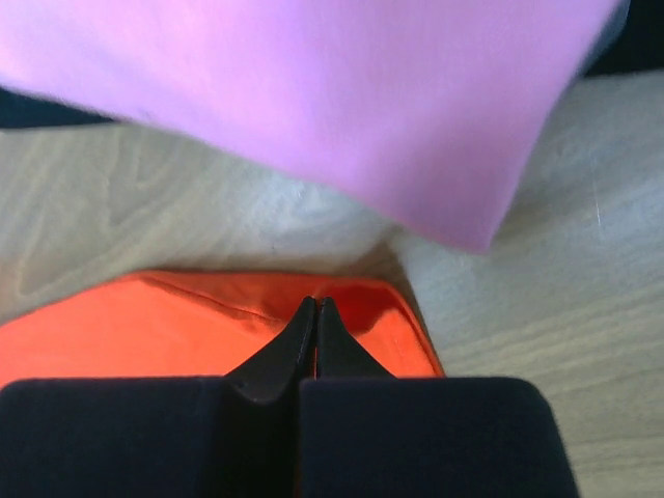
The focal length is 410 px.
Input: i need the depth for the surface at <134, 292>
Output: ~24.3 cm.
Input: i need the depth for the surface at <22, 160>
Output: ~23.5 cm.
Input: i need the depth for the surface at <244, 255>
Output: ~20.3 cm.
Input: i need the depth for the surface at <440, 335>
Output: ~18.1 cm.
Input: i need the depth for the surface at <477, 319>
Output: ~17.1 cm.
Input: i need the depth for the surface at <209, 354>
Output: ~24.7 cm.
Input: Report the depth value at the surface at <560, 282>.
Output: ~15.2 cm.
